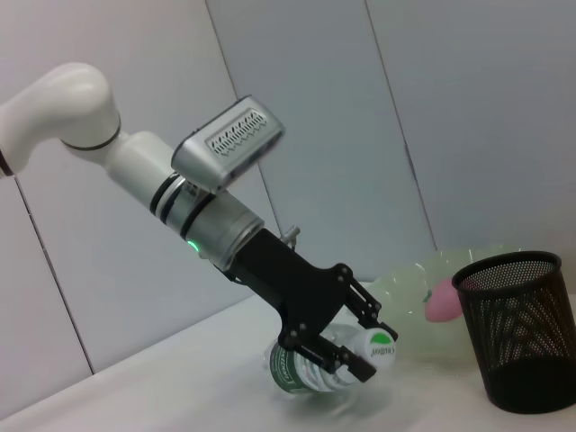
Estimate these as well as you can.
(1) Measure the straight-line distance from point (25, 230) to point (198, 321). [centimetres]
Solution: 32 cm
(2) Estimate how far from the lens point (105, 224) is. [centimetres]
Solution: 91 cm
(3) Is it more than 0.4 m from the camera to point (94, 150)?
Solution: yes
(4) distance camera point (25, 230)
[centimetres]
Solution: 85 cm
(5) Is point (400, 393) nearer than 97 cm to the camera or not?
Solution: yes
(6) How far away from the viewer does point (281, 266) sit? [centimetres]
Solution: 45 cm
